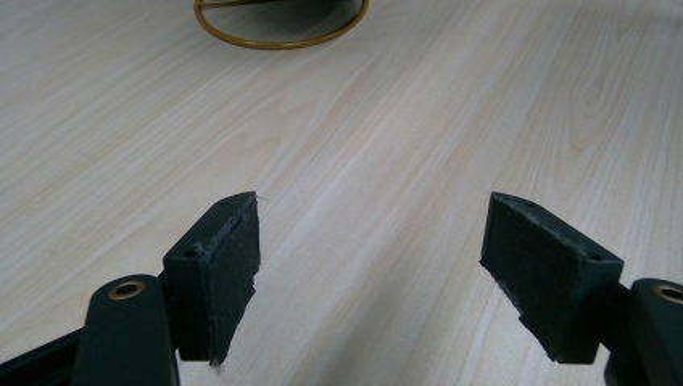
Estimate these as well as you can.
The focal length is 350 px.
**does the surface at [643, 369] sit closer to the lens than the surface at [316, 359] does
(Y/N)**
Y.

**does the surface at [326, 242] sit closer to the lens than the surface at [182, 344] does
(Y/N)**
N.

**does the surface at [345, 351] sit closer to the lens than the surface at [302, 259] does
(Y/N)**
Y.

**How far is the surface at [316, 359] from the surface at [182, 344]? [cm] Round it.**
10 cm.

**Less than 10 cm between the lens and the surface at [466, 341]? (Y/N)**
N.

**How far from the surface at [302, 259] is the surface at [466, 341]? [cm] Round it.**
9 cm.

